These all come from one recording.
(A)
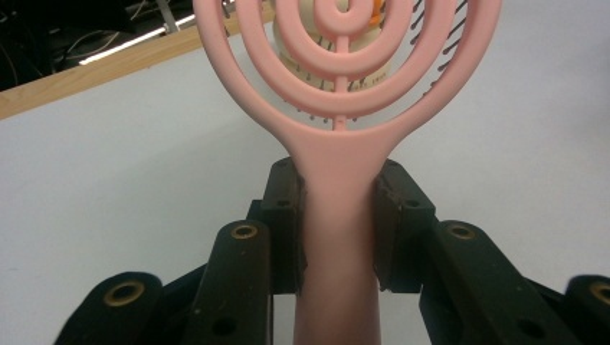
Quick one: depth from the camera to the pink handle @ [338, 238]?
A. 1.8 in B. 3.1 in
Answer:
B
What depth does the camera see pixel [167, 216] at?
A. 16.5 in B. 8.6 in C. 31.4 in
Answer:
B
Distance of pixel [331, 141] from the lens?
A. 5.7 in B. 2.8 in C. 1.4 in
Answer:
B
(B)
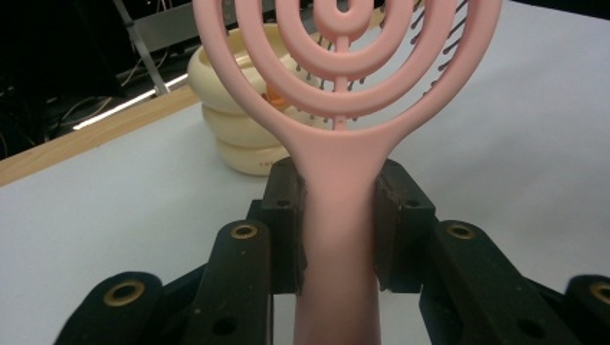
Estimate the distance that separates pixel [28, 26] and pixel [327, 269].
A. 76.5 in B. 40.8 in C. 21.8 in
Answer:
A
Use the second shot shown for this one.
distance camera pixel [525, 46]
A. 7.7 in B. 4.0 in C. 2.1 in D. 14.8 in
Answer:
D
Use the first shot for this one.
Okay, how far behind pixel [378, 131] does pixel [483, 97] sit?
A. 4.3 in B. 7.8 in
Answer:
B
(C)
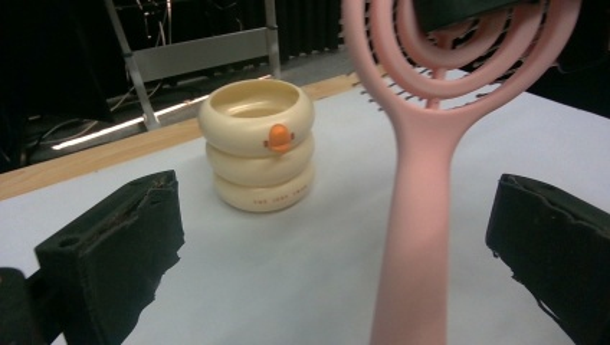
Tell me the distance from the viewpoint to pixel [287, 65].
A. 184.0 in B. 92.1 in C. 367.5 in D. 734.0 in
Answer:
B
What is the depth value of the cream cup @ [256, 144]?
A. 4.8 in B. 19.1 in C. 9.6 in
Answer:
C
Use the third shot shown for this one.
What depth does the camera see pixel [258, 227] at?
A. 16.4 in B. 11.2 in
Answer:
B
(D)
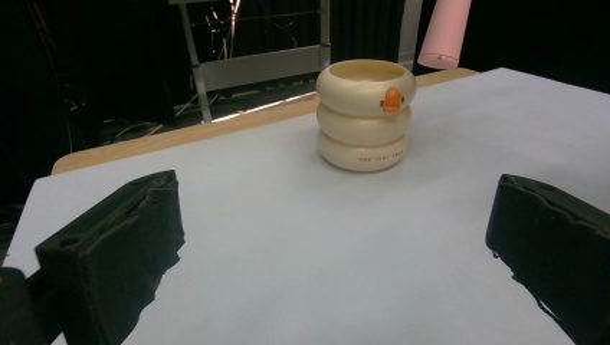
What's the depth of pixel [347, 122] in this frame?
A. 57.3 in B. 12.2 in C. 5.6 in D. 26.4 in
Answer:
B
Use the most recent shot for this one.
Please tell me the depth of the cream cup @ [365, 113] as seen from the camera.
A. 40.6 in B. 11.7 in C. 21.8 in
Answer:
B
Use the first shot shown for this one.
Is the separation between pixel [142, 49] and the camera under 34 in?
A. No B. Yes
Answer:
B
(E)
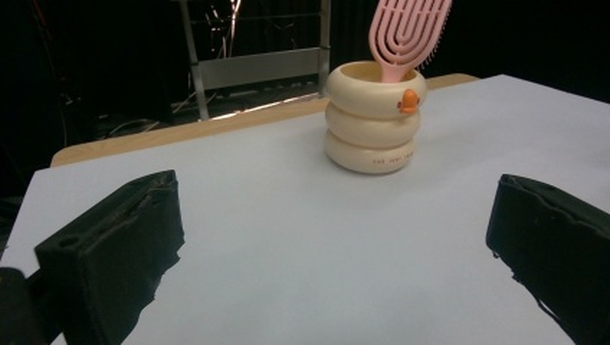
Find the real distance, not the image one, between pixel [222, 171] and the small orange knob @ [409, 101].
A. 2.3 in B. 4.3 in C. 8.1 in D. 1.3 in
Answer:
C
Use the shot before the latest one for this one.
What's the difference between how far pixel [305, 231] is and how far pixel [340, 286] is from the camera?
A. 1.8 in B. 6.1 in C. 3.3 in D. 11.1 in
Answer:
A
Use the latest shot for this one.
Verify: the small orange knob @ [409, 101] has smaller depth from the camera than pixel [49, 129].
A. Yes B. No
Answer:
A
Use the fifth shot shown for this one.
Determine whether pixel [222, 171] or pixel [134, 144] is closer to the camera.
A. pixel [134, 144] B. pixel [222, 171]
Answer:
B
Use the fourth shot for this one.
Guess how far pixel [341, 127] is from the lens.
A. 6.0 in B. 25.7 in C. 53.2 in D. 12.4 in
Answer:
D
